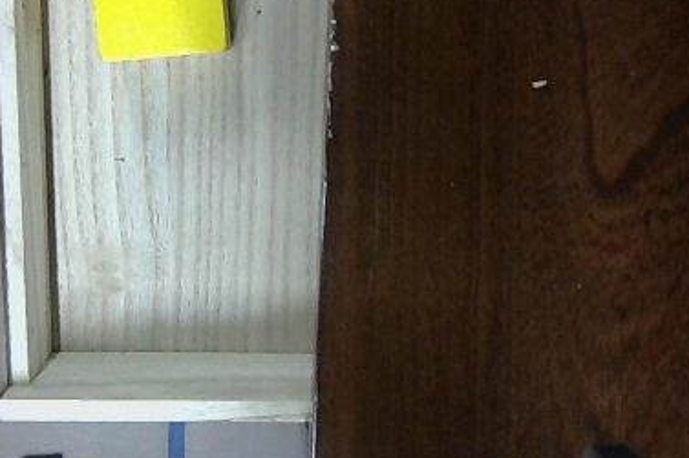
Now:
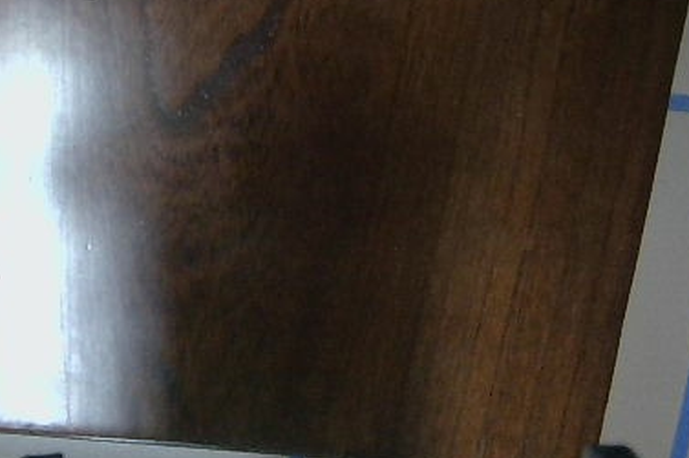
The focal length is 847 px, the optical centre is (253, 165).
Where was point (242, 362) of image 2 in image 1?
[668, 409]
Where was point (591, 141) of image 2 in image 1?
out of view
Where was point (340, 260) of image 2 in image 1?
out of view
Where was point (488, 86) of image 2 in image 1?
out of view
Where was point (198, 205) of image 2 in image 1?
[630, 267]
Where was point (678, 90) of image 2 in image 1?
out of view
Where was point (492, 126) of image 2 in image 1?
out of view
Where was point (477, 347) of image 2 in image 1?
out of view
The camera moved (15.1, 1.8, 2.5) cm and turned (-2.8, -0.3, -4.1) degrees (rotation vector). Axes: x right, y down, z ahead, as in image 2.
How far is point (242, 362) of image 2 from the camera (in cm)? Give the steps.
In image 1: (668, 409)
Lens distortion: small
Without the rotation = (668, 409) rotated by (2.8, 0.3, 4.1) degrees = (651, 394)
Parallax in x = 651 - 242 = 409 px
Pixels from centre = 651 - 253 = 398 px
Depth = (focal length * move right - pixels from centre * move ahead) / parallax = (847 * 15.1 - 398 * 2.5) / 409 = (12789.7 - 995) / 409 = 11794.7 / 409 = 28.8 cm
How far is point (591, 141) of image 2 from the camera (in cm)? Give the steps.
In image 1: out of view, so can't triangulate
Depth by eye: about 27.4 cm
